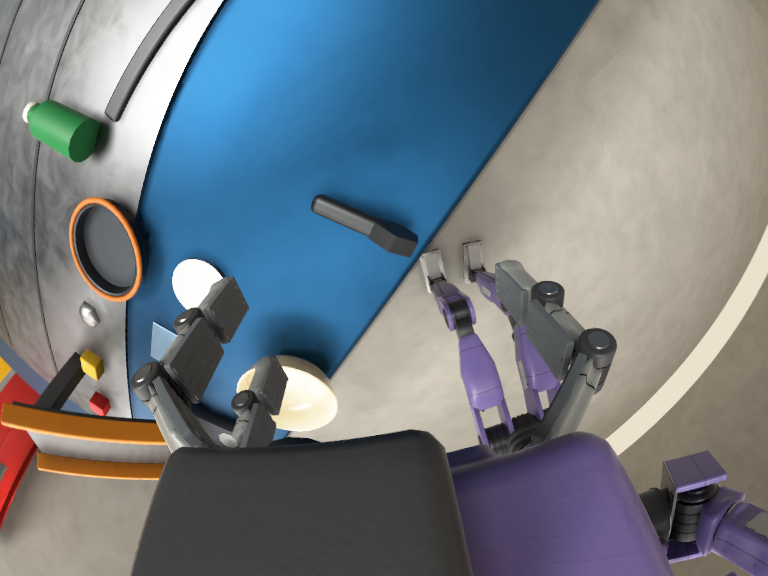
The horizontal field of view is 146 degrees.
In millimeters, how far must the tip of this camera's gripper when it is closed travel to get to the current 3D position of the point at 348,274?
216

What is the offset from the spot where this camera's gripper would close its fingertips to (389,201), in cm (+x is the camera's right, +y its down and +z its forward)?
(1.1, -10.6, 17.0)

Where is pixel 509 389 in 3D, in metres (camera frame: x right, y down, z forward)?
(0.866, 0.700, 1.874)

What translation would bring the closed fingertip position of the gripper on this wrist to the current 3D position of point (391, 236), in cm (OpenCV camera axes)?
(1.2, -6.0, 13.6)

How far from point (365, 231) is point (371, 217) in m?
0.016

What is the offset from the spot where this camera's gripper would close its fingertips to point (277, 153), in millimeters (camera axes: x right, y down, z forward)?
(-110, -154, 134)

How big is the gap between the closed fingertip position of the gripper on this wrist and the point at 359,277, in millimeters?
217

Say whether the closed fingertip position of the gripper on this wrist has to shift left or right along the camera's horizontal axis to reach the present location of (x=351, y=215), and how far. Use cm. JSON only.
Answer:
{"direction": "left", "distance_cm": 2.9}

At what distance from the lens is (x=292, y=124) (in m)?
0.274

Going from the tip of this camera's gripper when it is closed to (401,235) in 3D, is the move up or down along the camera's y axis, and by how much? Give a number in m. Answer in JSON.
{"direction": "up", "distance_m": 0.063}

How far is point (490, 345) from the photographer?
1.648 metres

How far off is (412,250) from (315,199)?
0.372ft

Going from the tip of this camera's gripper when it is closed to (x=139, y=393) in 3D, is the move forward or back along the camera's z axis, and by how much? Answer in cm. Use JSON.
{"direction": "back", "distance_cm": 8.0}

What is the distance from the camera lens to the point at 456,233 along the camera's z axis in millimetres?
1301

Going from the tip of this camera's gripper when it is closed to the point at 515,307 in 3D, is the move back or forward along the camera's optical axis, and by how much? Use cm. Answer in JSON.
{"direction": "back", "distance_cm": 2.5}

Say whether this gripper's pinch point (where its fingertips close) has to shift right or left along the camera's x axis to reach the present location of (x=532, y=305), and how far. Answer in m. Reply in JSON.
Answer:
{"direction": "right", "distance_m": 0.064}

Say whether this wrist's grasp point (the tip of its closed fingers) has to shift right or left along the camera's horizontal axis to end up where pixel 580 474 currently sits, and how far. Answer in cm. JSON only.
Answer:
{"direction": "right", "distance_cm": 3.2}

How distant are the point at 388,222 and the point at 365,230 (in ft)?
0.102

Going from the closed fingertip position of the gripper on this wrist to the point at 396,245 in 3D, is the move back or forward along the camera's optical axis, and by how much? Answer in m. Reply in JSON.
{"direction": "forward", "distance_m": 0.139}

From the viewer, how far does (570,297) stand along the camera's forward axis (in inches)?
60.12
